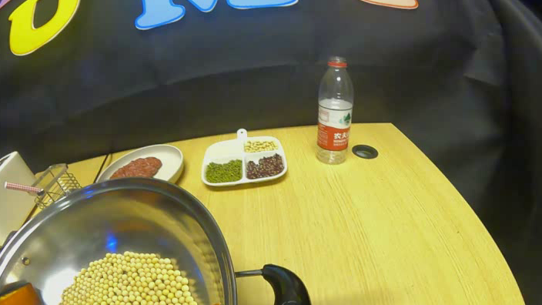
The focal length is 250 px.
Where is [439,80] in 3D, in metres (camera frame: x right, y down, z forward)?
(0.424, -0.239, 0.505)

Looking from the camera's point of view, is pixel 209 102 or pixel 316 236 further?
pixel 209 102

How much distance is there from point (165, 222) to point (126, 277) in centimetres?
7.3

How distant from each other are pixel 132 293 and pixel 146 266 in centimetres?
3.1

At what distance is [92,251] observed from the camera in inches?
7.34

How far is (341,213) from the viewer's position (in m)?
0.337

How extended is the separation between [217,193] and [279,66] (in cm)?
33.3

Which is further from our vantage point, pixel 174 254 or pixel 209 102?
pixel 209 102

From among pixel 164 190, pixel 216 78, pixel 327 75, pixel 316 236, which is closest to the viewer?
pixel 164 190

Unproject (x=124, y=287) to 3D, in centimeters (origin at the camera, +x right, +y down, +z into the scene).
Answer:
(-12.8, 12.5, 15.6)

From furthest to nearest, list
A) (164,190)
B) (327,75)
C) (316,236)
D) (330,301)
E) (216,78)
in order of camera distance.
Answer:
(216,78) > (327,75) > (316,236) > (330,301) > (164,190)

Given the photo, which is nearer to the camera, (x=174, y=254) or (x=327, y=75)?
(x=174, y=254)

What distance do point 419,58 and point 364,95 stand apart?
19.3cm

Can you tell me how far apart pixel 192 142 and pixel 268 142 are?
0.200 m

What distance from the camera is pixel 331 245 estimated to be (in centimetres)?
28.7

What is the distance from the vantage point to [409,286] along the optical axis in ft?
0.705

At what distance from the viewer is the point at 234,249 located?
0.296 m

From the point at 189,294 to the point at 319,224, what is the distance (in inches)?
8.45

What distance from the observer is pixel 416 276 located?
0.225m

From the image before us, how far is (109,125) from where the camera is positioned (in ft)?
1.820

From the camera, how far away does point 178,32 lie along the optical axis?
0.458 meters

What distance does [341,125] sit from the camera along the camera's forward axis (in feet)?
1.348

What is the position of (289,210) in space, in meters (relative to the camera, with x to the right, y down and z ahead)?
(0.028, 0.095, 0.353)
